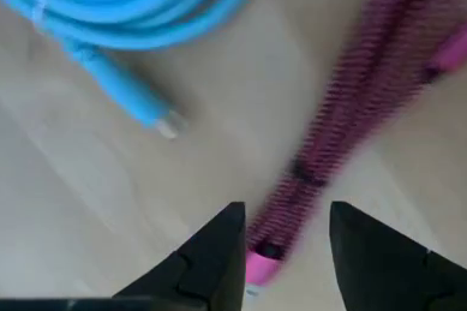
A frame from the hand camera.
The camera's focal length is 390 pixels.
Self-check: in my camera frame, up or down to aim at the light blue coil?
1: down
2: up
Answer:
2
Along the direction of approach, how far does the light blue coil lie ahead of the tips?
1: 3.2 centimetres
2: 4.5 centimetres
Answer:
2
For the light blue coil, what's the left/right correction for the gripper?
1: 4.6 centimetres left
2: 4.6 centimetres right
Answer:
1
